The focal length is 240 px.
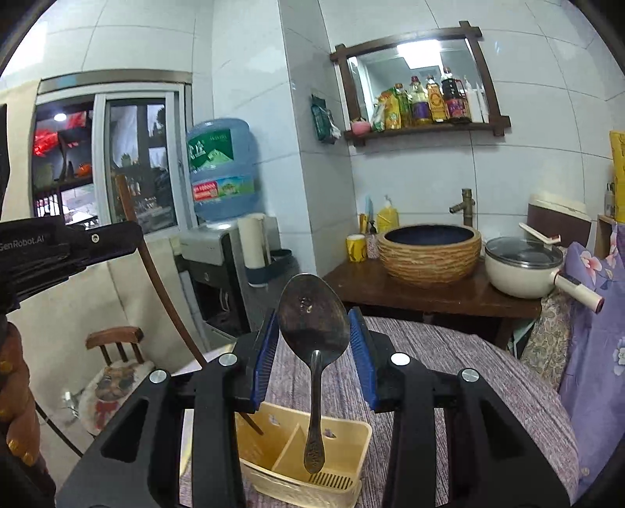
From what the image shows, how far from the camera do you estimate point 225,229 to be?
0.760 metres

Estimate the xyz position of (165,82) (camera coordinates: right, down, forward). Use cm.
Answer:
(-68.2, -78.9, 74.6)

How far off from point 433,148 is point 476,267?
0.527 m

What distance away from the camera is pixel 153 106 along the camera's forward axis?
77.3cm

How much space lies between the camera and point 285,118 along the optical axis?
2.563 feet

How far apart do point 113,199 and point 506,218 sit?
161.6 cm

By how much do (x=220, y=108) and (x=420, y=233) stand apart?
1.081 meters

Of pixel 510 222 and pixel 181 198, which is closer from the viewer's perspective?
pixel 510 222

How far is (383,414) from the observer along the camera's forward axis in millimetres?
303

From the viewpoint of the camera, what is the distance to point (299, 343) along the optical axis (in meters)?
0.117

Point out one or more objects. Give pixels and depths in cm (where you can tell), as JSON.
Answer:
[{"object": "dark wooden counter", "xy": [429, 297], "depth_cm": 63.8}, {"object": "woven basin", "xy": [429, 254], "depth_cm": 62.1}, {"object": "cream plastic slotted utensil holder", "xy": [300, 453]}]

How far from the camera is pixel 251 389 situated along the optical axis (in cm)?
6.7

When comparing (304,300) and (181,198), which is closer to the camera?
(304,300)

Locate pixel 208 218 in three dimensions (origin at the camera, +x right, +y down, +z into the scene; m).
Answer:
(-0.395, -0.131, 0.848)

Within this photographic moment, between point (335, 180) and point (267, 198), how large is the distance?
0.298 metres

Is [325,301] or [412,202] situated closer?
[325,301]

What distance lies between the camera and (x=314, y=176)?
0.874 metres

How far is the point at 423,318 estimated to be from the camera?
65.0 centimetres
